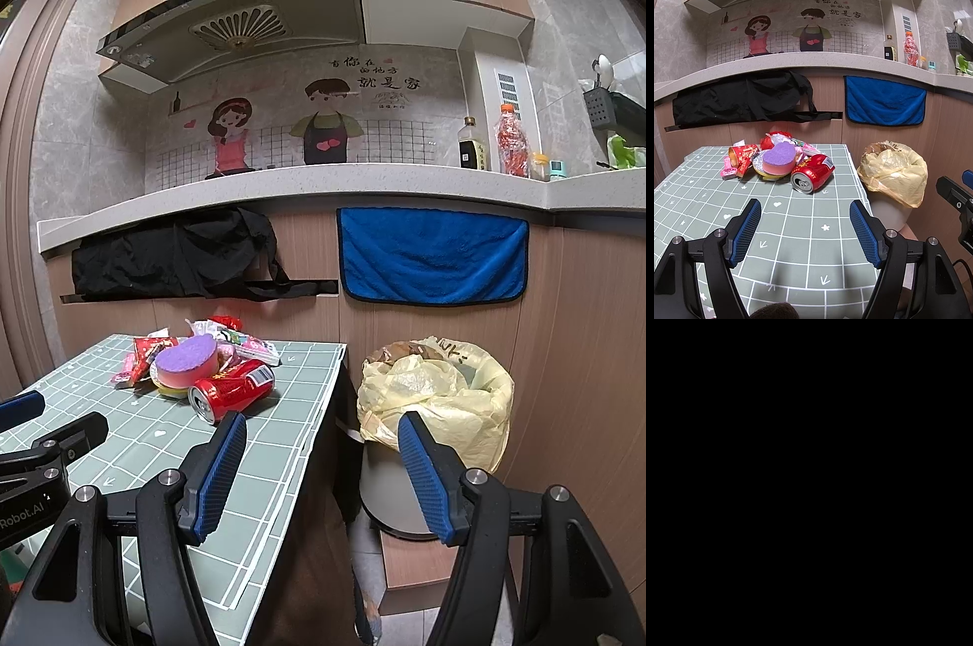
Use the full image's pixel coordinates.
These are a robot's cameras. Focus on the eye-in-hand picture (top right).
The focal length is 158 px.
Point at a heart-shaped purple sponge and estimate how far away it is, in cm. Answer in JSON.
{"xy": [778, 160], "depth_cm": 33.7}
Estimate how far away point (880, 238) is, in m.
0.070
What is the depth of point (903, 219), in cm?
45.0
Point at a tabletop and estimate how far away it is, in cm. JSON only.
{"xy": [799, 232], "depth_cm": 24.5}
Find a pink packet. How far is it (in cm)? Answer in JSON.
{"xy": [727, 169], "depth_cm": 40.4}
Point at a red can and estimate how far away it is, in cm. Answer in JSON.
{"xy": [813, 172], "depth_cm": 32.1}
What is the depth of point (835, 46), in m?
0.868
